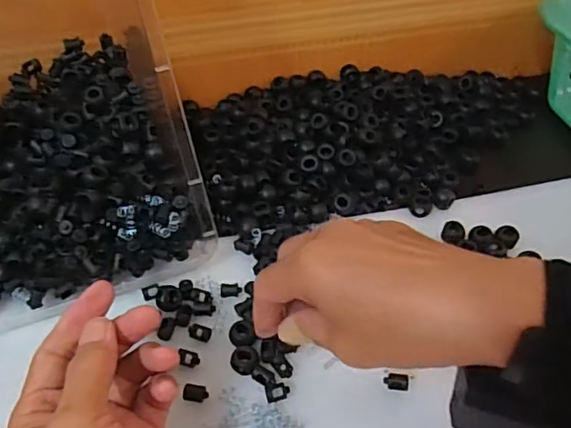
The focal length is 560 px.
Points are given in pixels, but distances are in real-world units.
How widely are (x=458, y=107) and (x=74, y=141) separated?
0.34 meters

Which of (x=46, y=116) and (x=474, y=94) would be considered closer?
(x=46, y=116)

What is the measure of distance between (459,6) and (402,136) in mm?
169

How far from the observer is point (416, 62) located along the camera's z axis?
0.56 metres

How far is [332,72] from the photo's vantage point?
0.54m

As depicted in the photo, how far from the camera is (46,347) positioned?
284 mm

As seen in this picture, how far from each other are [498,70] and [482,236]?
252 mm

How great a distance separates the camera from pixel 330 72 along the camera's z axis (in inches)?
21.16

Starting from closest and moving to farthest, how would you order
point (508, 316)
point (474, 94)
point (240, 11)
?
1. point (508, 316)
2. point (240, 11)
3. point (474, 94)

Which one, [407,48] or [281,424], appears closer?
[281,424]

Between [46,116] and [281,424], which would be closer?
[281,424]

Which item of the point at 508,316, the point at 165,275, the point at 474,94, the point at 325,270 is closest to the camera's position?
the point at 508,316

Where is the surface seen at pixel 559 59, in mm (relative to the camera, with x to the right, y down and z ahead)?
(249, -141, 508)

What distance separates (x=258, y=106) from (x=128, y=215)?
0.589 feet

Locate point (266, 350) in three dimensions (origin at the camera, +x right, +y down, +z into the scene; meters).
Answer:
(-0.012, 0.087, 0.356)

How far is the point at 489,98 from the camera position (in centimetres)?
53.5

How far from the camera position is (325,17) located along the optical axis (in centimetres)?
50.8

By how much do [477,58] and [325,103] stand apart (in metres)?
0.18

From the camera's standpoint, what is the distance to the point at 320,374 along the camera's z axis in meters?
0.34

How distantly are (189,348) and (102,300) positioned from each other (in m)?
0.08

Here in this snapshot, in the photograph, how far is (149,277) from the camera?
15.46 inches

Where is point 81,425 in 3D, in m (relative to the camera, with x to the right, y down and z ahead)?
(-0.085, 0.088, 0.232)

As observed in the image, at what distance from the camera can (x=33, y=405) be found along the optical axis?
26.0cm
